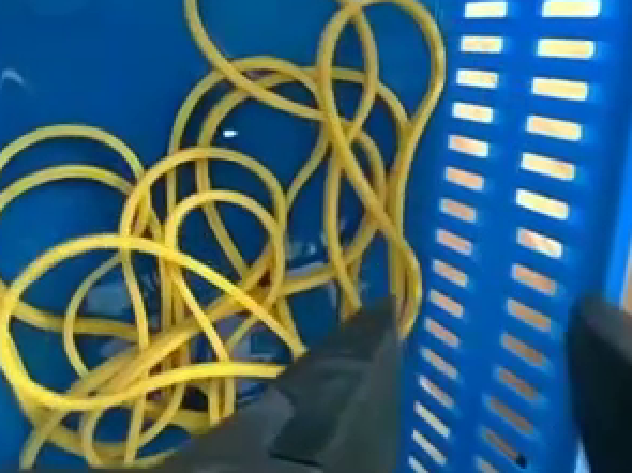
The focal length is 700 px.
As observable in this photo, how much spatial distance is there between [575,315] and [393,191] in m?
0.06

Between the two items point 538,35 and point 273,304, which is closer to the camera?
point 538,35

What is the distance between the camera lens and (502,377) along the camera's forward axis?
0.14m

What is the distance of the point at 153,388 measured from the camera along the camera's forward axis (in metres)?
0.14

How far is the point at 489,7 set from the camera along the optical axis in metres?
0.13

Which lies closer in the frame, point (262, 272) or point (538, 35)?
point (538, 35)

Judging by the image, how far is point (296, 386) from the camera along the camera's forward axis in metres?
0.07

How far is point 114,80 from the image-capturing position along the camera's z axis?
5.25 inches

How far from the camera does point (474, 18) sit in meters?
0.14

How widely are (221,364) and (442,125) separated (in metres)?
0.07

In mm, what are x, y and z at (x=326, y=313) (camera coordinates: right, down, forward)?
(3, 17, 154)

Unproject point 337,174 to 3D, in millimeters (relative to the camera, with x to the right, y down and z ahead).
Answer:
(5, -13, 143)

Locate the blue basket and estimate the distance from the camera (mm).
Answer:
[585,75], 111 mm

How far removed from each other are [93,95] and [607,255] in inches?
3.77

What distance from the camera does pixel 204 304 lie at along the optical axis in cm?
14.5

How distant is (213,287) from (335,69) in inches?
1.97

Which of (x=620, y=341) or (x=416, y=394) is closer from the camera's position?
(x=620, y=341)

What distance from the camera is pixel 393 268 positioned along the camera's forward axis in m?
0.15
